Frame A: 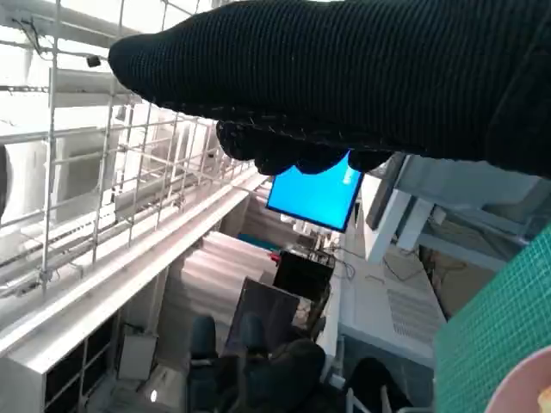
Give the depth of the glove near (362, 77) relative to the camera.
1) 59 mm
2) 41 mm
1) 59 mm
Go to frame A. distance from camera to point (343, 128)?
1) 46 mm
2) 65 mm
2) 65 mm
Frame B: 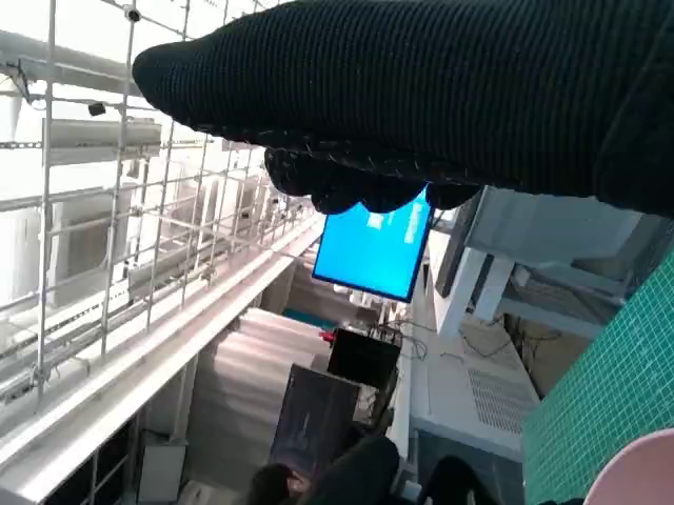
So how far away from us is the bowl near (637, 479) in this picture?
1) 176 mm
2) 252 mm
2) 252 mm
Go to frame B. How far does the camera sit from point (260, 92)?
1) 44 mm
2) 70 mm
2) 70 mm
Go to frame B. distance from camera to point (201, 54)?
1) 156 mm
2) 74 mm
2) 74 mm
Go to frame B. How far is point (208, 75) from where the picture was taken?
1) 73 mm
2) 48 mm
1) 73 mm
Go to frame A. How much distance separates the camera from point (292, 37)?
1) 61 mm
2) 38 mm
1) 61 mm
